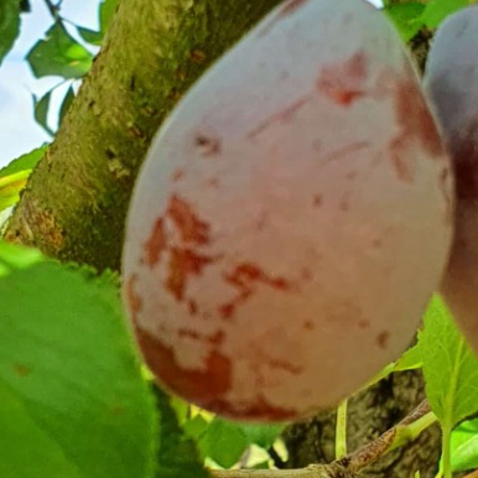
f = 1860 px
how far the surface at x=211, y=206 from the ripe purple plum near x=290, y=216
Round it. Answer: approximately 1 cm
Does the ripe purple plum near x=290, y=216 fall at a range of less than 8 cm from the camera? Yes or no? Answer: no
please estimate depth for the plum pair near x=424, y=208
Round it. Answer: approximately 20 cm
